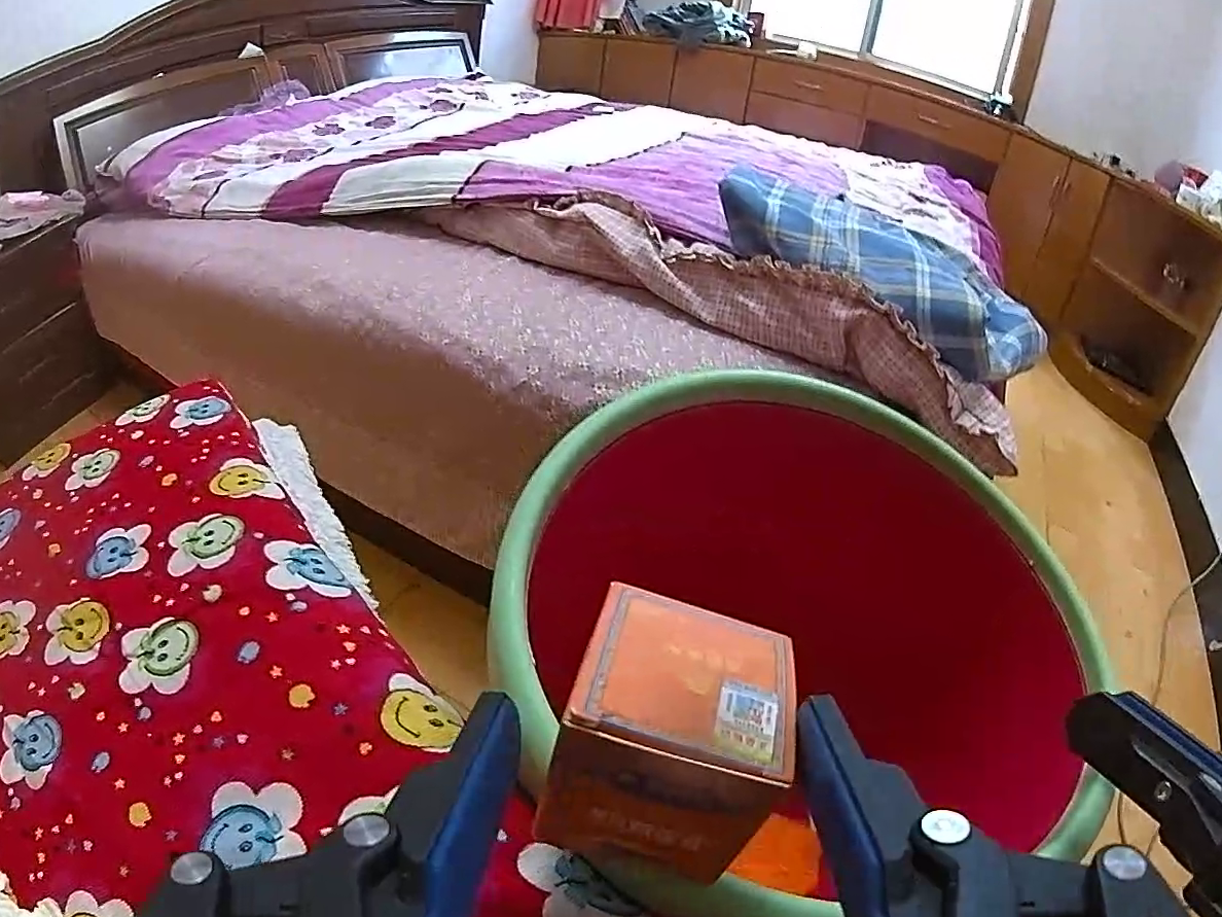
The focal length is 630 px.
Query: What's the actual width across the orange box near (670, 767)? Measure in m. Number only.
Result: 0.042
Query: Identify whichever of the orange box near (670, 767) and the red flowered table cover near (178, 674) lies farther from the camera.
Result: red flowered table cover
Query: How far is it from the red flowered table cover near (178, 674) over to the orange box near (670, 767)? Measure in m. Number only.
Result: 0.183
